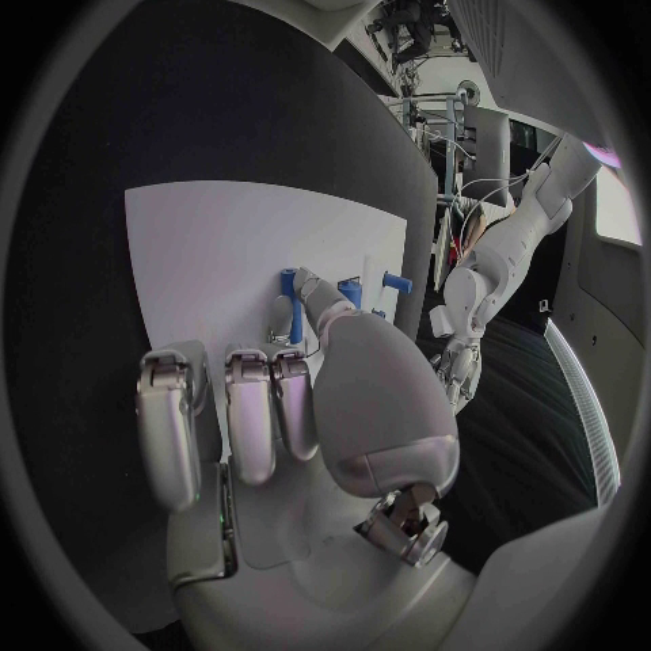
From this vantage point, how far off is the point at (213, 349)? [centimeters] 11.7 cm
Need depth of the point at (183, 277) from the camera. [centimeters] 9.1 cm
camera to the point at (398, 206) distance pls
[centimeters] 28.8 cm
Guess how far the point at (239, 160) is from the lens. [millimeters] 97 mm
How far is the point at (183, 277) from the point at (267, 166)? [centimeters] 8.7 cm
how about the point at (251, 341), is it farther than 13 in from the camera Nope
